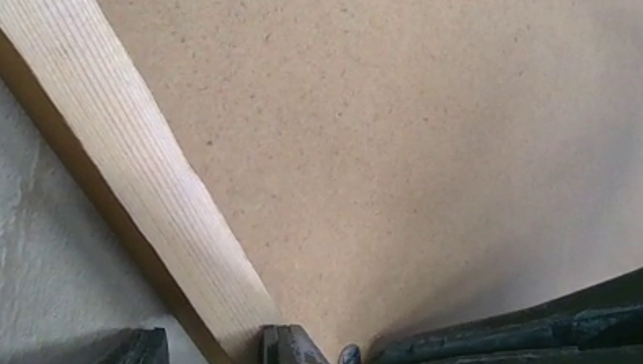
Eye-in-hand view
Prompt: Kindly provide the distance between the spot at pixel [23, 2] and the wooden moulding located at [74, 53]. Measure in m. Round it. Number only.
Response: 0.01

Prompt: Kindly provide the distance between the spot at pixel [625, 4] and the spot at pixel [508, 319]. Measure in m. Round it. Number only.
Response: 0.12

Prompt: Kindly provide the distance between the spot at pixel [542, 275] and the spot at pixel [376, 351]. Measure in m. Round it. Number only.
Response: 0.08

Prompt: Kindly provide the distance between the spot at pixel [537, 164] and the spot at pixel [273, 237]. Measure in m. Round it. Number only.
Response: 0.10

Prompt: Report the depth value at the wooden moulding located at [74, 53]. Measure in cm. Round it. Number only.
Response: 11

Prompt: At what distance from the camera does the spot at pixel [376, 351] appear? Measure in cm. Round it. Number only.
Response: 19

